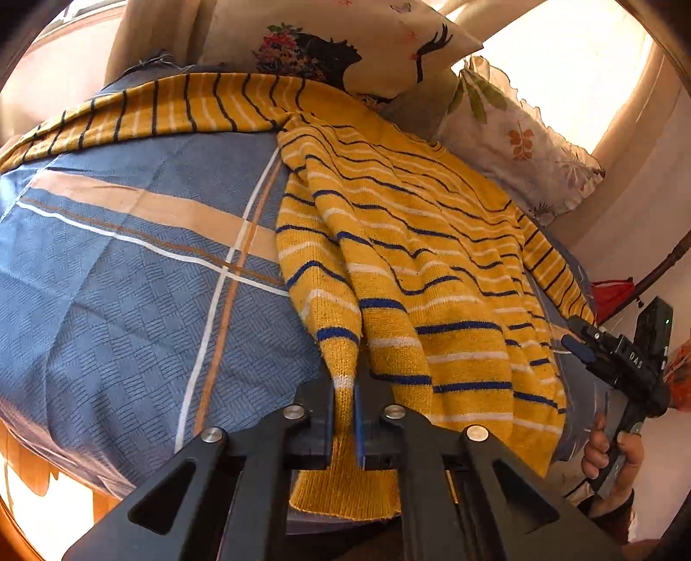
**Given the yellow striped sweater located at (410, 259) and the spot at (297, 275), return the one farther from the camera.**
the yellow striped sweater located at (410, 259)

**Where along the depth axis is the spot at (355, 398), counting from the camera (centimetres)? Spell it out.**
nine centimetres

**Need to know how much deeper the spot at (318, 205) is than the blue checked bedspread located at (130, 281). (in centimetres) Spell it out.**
six centimetres

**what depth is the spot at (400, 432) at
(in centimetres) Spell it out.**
seven centimetres

